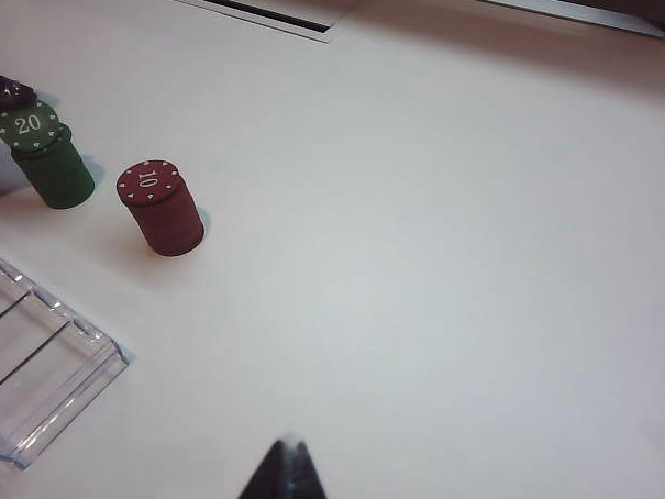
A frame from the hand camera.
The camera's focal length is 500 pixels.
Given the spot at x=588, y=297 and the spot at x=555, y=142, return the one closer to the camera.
the spot at x=588, y=297

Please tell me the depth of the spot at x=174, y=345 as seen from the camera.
roughly 304 mm

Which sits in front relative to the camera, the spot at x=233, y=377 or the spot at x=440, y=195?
the spot at x=233, y=377

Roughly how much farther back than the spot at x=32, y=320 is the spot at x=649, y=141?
roughly 77 mm

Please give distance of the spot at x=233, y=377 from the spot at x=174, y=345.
roughly 44 mm

